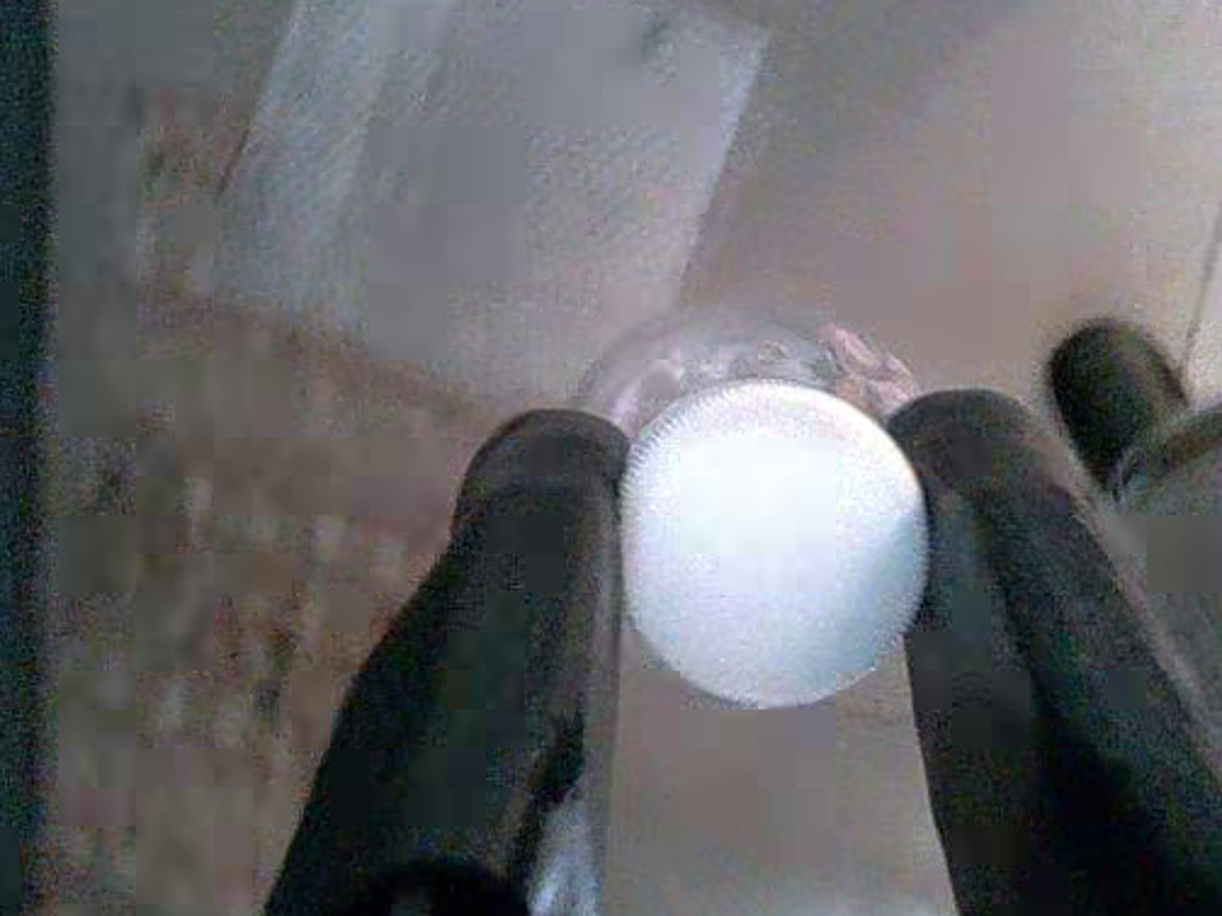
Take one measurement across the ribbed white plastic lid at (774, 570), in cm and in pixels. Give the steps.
Actual size ≈ 3.0 cm
Edge pixels: (774, 382), (774, 705)
Size in the image = 705 - 382 = 323 px
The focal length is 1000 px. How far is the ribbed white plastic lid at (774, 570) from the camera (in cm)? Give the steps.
Depth = focal length × actual size / size in the image = 1000 × 3.0 / 323 = 9.3 cm
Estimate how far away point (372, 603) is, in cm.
71.9
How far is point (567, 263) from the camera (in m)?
0.64
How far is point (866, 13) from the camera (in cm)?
58.0
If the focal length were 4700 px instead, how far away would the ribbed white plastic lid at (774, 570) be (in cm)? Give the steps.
Depth = focal length × actual size / size in the image = 4700 × 3.0 / 323 = 43.7 cm
